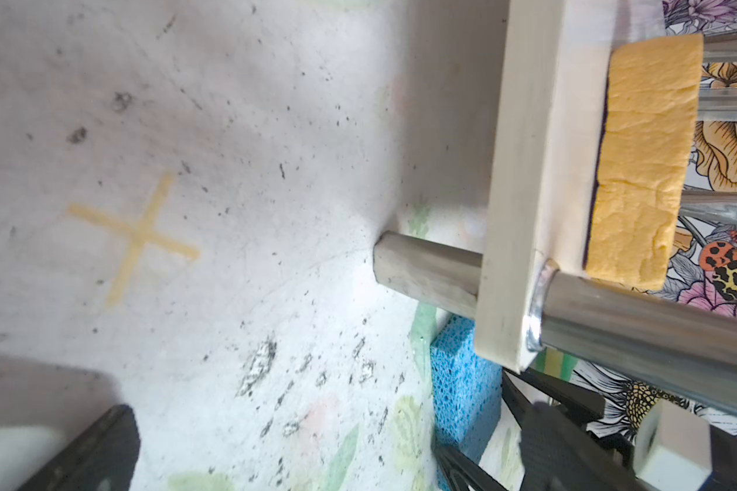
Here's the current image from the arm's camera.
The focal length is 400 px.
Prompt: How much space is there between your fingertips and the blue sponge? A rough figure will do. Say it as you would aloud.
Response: Eighteen centimetres

